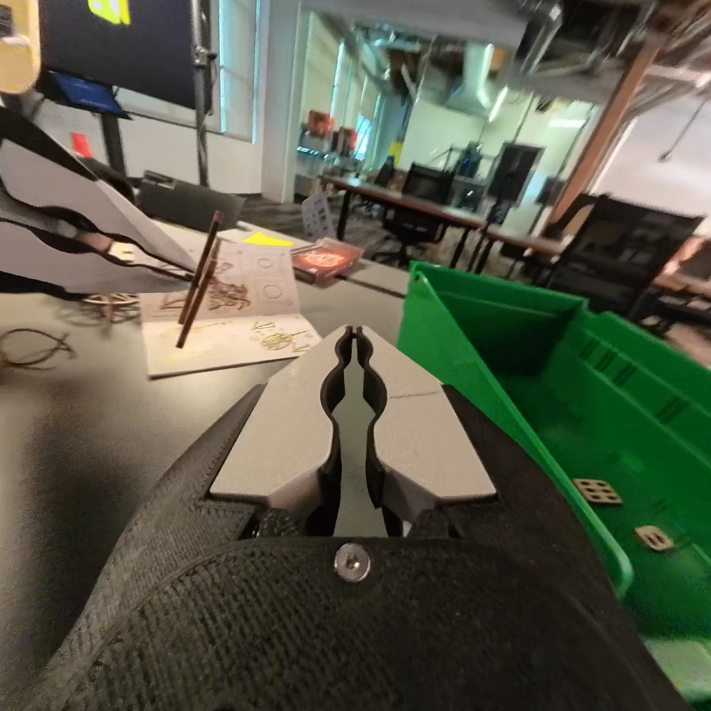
> What's the distance to the spot at (x=677, y=184) from the camera position (feet)? Answer in JSON.
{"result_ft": 15.6}
> Identify whichever of the spot at (x=475, y=333) and the spot at (x=444, y=350) lies farther from the camera. Answer in JSON.
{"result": "spot at (x=475, y=333)"}
> Checking: how far is the spot at (x=537, y=40) from my camera right now (feet)? Answer in JSON.
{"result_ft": 11.7}
